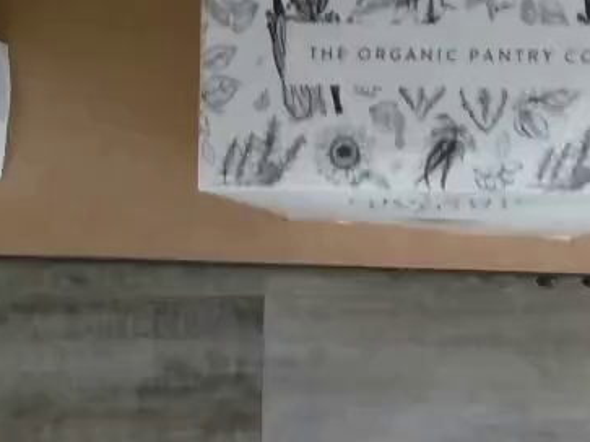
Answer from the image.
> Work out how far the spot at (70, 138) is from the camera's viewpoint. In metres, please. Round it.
About 0.43 metres from the camera.
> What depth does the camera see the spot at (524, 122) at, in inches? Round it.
I'd say 9 inches.
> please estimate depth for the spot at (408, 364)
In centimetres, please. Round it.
It's about 48 centimetres away.
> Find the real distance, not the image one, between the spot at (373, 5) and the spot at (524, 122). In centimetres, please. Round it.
Just about 4 centimetres.
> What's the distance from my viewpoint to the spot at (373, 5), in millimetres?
Roughly 226 millimetres.
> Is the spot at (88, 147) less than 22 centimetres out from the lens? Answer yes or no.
no
